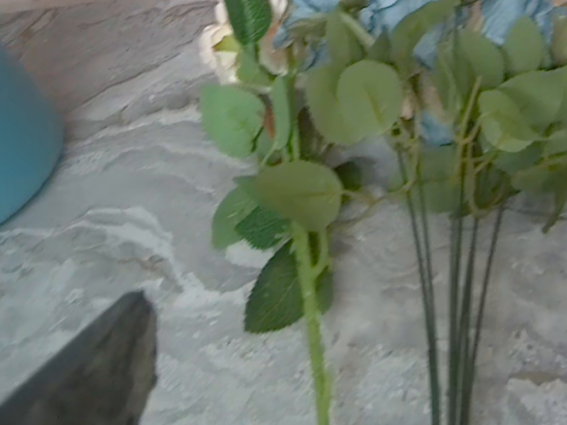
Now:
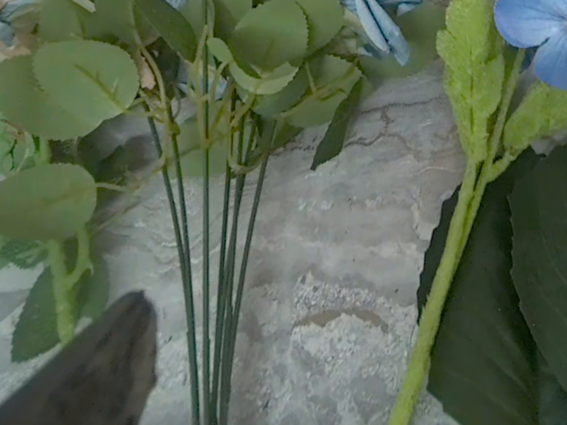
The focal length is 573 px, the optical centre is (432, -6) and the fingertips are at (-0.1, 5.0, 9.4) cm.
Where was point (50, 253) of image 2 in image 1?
[296, 242]
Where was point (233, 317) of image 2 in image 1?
[460, 350]
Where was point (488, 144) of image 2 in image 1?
out of view
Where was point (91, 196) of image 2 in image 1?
[337, 200]
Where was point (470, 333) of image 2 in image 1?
out of view
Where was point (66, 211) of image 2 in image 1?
[318, 207]
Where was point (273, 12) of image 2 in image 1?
[539, 80]
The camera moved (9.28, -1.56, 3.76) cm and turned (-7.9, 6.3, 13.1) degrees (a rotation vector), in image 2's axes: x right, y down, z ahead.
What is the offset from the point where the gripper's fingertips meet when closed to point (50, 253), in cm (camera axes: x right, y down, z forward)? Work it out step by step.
Match in image 1: (296, 242)
Lens distortion: small
Without the rotation = (296, 242) rotated by (7.9, -6.3, -13.1) degrees = (287, 189)
Parallax in x = 287 - 50 = 237 px
Pixels from centre = 287 - 432 = -145 px
Depth = (focal length * move right - pixels from centre * move ahead) / parallax = (573 * 9.28 - (-145) * 3.76) / 237 = (5317.44 - (-545.2)) / 237 = 5862.64 / 237 = 24.7 cm
Right of the camera ≈ -16.4 cm
Down from the camera ≈ 10.5 cm
Offset = (right, down, depth) - fingertips = (-16.4, 10.5, 24.7) - (-0.1, 5.0, 9.4) = (-16.3, 5.5, 15.3) cm
Between the fingers? no
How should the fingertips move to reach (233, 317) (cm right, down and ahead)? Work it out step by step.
Match in image 1: (460, 350)
Lens distortion: small
Without the rotation = (460, 350) rotated by (7.9, -6.3, -13.1) degrees = (463, 240)
Parallax in x = 463 - 233 = 230 px
Pixels from centre = 463 - 432 = 31 px
Depth = (focal length * move right - pixels from centre * move ahead) / parallax = (573 * 9.28 - 31 * 3.76) / 230 = (5317.44 - 116.56) / 230 = 5200.88 / 230 = 22.6 cm
Right of the camera ≈ -7.8 cm
Down from the camera ≈ 12.0 cm
Offset = (right, down, depth) - fingertips = (-7.8, 12.0, 22.6) - (-0.1, 5.0, 9.4) = (-7.7, 7.0, 13.2) cm
Between the fingers? no
